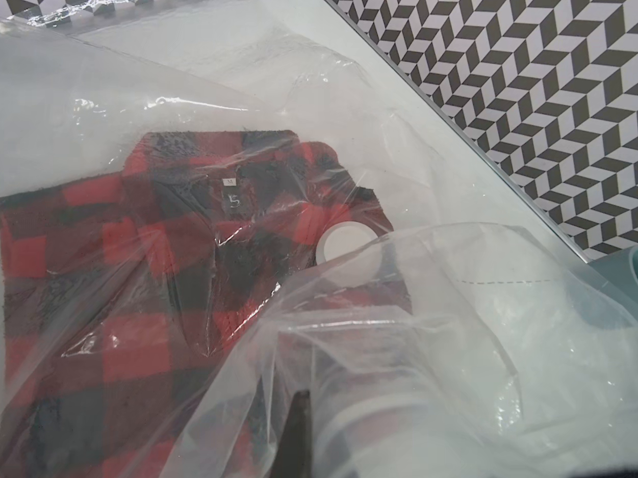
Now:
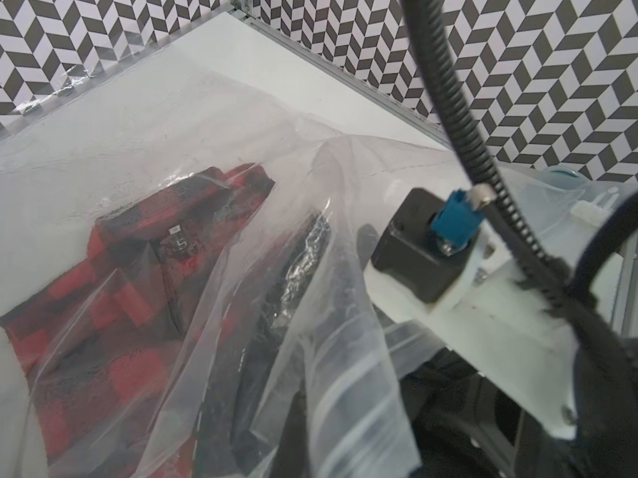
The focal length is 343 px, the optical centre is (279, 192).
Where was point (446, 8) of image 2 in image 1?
[553, 47]
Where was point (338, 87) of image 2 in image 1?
[409, 94]
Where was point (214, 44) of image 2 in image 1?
[286, 6]
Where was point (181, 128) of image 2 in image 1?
[237, 96]
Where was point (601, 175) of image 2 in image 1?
out of view
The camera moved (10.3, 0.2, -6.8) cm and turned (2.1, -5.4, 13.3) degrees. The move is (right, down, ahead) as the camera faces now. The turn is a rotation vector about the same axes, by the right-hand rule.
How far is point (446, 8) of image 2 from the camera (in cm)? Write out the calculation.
Match in image 1: (553, 47)
Lens distortion: small, but non-square pixels can throw off triangulation
Depth ≈ 47.2 cm
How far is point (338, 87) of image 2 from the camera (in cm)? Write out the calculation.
Match in image 1: (409, 94)
Lens distortion: small, but non-square pixels can throw off triangulation
Depth ≈ 54.0 cm
